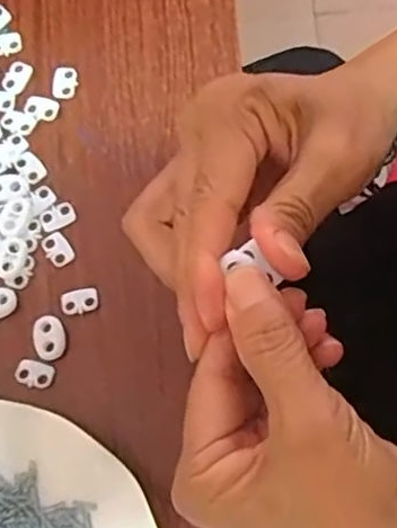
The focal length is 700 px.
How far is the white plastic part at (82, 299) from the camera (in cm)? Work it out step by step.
Edges: (60, 306), (99, 297)
Physical span ≈ 2.1 cm
Span in pixels = √((99 - 60)² + (306 - 297)²) = 40 px
Depth = focal length × physical span / span in pixels = 700 × 2.1 / 40 = 36.8 cm
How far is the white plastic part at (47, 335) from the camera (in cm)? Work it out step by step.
Edges: (49, 315), (49, 361)
Physical span ≈ 2.4 cm
Span in pixels = 361 - 315 = 46 px
Depth = focal length × physical span / span in pixels = 700 × 2.4 / 46 = 36.5 cm
